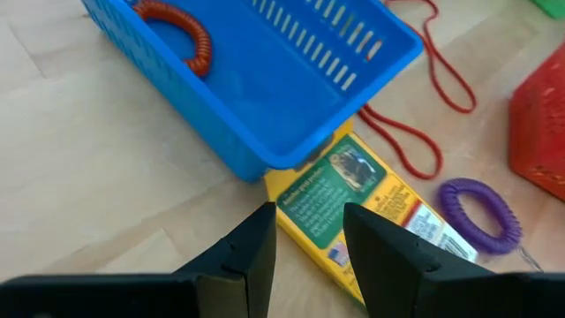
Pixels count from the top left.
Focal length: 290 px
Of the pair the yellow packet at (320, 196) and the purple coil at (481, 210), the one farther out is the purple coil.
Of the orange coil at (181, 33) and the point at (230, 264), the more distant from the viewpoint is the orange coil at (181, 33).
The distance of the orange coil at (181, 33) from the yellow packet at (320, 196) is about 13cm.
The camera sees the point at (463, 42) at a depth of 27cm.
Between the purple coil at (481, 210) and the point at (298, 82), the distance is 14cm.
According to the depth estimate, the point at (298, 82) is 18cm from the camera.
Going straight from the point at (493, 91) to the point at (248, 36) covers 22cm.
